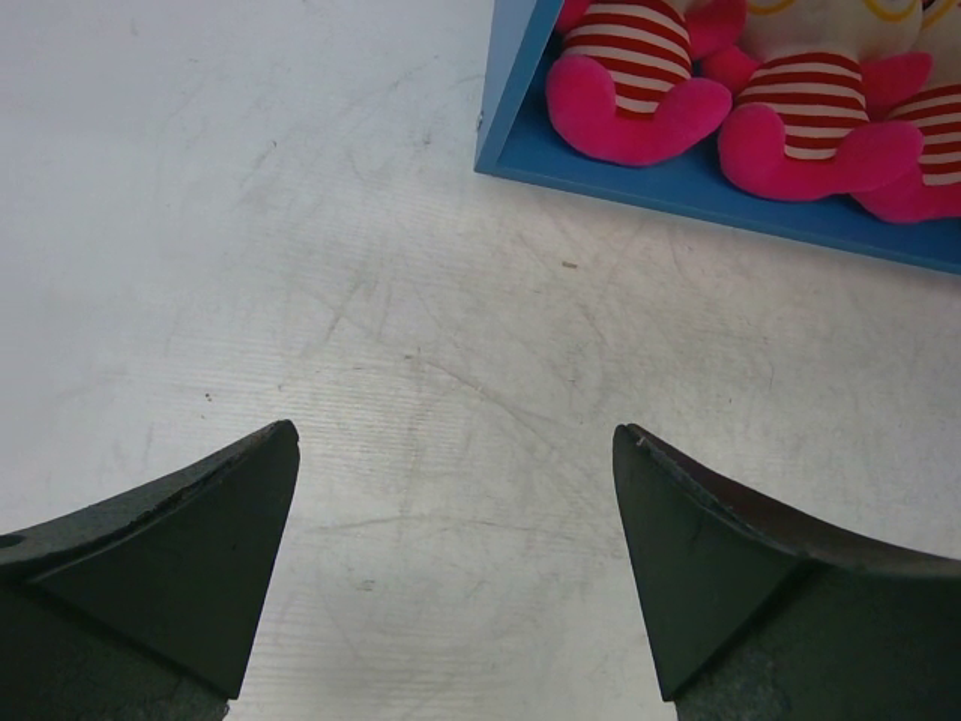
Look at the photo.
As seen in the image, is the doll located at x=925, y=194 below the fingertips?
No.
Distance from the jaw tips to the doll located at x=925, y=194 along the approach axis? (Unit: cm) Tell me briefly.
Roughly 25.9 centimeters.
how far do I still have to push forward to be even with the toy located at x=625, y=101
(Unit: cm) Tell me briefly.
About 25.9 centimeters along the axis.
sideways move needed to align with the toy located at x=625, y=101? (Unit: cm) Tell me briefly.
It comes to 8.8 centimeters right.
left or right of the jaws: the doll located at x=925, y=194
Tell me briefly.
Right, as far as I can tell.
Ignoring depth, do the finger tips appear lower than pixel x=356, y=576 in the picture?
No.
